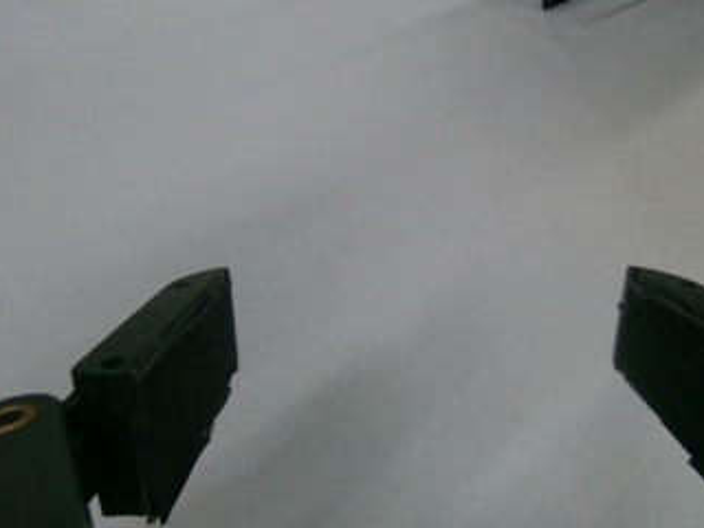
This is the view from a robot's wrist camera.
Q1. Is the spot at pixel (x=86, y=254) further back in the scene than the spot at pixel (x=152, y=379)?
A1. yes

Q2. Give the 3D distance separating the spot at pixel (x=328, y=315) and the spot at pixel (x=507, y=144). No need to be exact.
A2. 0.12 metres

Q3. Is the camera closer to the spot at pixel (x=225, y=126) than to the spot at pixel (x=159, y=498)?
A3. no

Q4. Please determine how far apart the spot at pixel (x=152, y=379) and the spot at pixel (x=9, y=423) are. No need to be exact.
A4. 0.02 metres

